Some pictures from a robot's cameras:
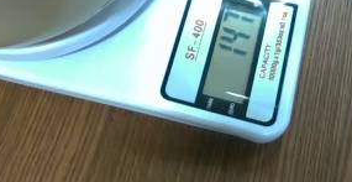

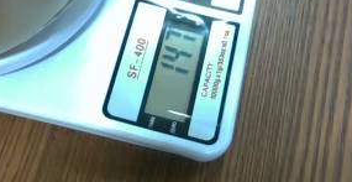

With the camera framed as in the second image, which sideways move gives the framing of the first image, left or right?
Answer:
left
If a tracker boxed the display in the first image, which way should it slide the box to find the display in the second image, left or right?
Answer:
left
